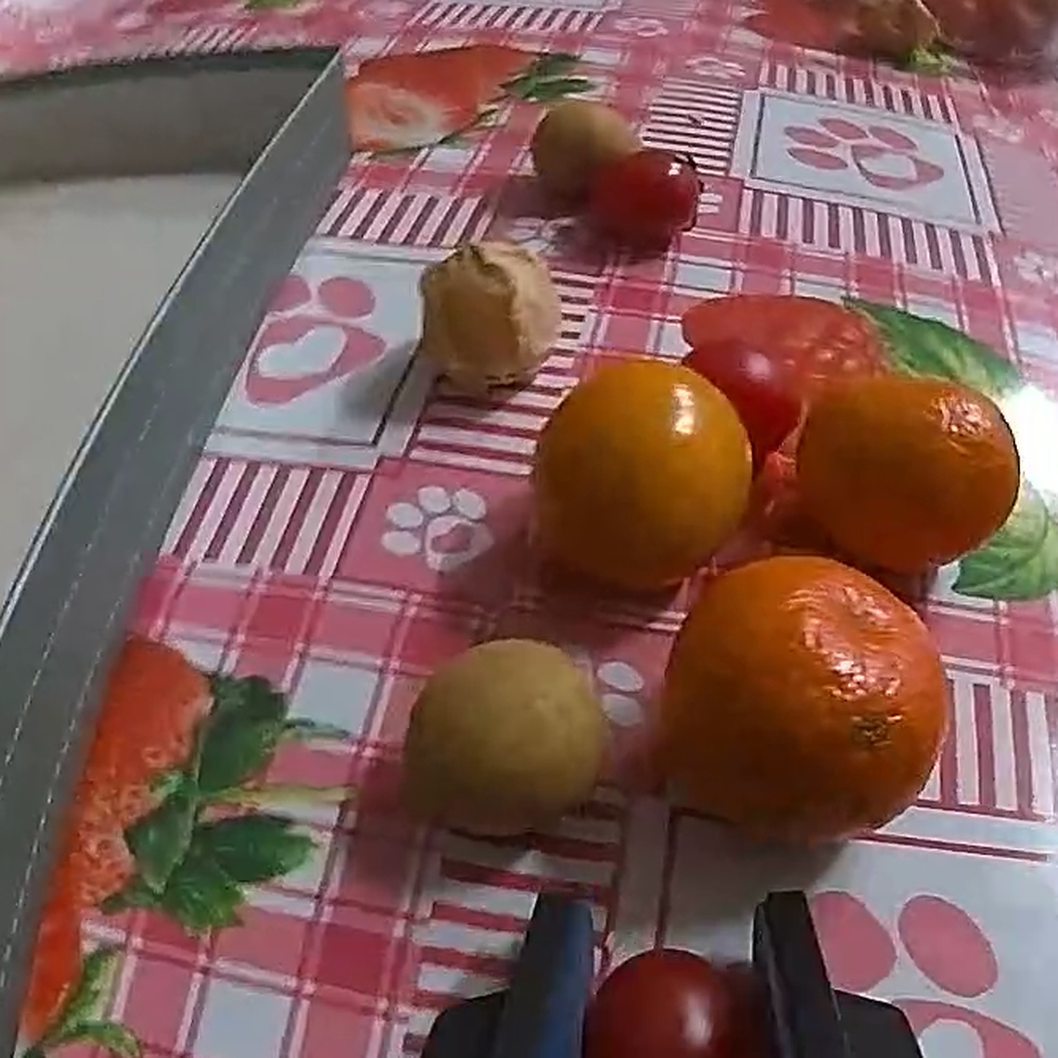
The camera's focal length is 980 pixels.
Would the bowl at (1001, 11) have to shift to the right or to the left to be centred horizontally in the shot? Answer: Left.
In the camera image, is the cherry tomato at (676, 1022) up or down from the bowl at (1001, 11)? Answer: Down.
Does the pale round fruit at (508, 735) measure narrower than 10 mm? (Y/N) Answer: N.
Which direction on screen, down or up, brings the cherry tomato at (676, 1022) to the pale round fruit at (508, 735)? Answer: Up.
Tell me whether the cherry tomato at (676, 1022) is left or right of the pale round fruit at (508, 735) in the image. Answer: Right.
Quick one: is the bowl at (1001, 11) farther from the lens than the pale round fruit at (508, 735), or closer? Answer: Farther.
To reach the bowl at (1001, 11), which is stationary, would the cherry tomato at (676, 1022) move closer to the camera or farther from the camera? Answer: Farther.
